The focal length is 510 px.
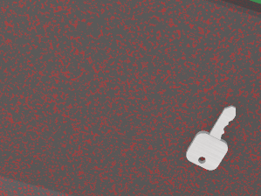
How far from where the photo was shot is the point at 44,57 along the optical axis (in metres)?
0.259

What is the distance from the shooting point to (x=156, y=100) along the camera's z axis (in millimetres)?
259

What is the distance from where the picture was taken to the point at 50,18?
25.1 cm

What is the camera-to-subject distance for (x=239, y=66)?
0.810 feet

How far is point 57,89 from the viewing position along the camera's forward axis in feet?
0.867

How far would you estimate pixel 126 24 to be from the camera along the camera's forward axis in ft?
0.811

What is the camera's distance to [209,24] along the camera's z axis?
242 mm

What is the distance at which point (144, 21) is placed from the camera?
9.67 inches
